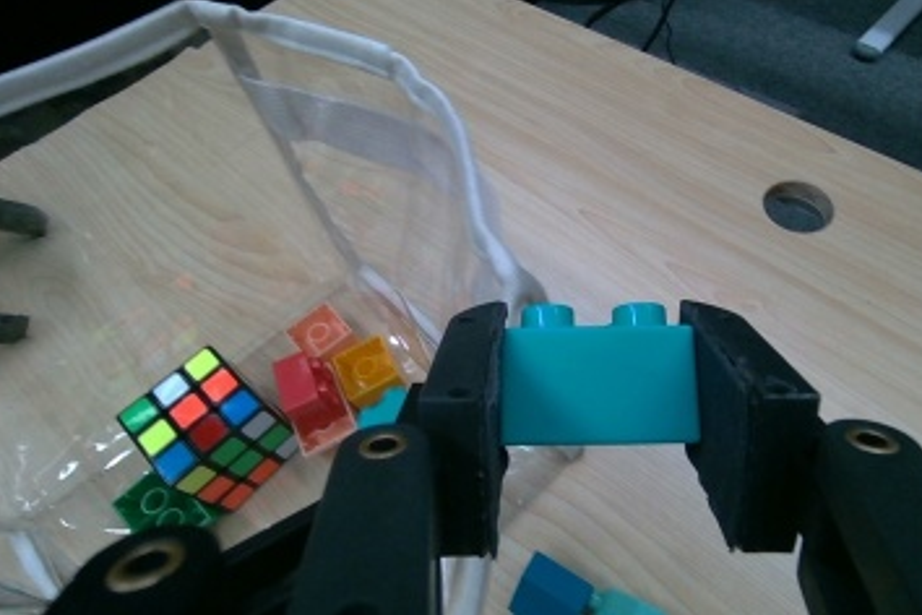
[INFO] the puzzle cube located at (212, 436) major axis length: 75 millimetres
